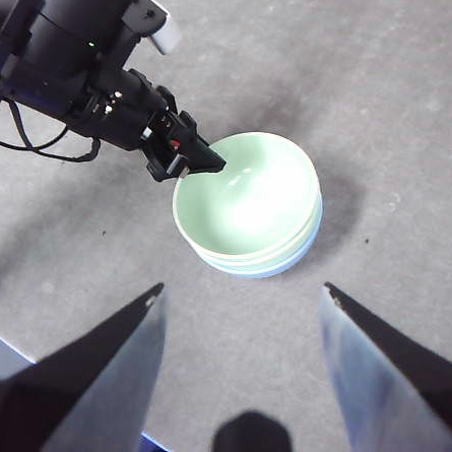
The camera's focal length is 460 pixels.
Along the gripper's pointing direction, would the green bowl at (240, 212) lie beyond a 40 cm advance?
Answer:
No.
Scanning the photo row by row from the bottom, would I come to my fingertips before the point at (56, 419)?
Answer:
No.
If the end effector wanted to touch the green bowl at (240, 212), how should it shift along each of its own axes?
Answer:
Left 0.4 cm, down 10.2 cm, forward 31.7 cm.
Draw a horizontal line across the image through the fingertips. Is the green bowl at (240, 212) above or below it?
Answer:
Above.
